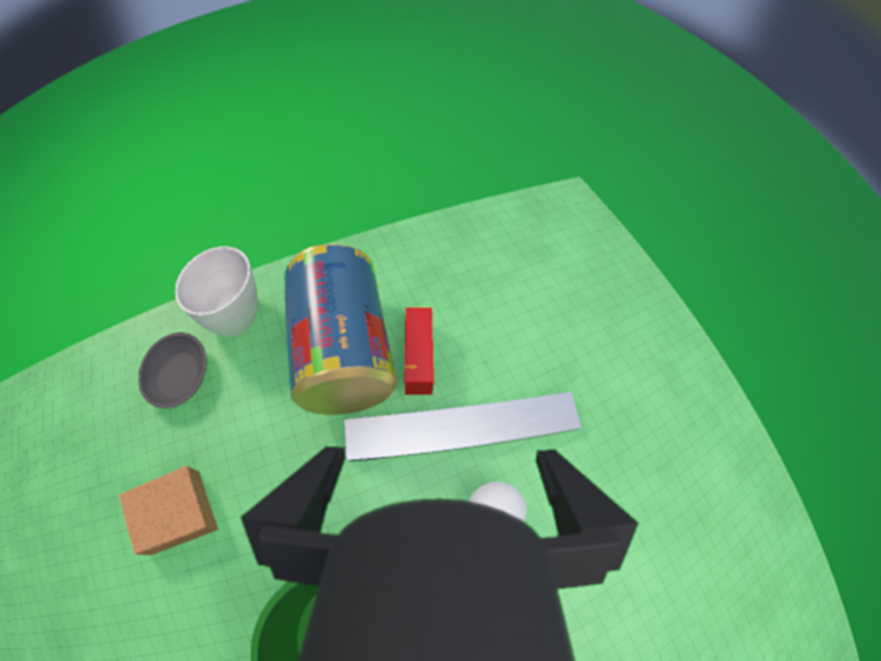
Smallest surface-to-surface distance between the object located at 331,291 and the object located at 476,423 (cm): 0.6
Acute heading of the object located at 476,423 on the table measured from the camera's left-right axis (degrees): 8
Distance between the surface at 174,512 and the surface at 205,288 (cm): 19.3
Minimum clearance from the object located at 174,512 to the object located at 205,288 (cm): 11.0
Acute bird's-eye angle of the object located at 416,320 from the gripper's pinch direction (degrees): 88
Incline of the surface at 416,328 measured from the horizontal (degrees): 0
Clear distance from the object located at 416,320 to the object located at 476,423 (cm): 1.6
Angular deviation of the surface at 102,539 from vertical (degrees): 90
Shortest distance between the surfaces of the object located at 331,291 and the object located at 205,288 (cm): 2.6
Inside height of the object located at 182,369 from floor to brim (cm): 1.2
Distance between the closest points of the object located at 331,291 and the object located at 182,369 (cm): 8.0
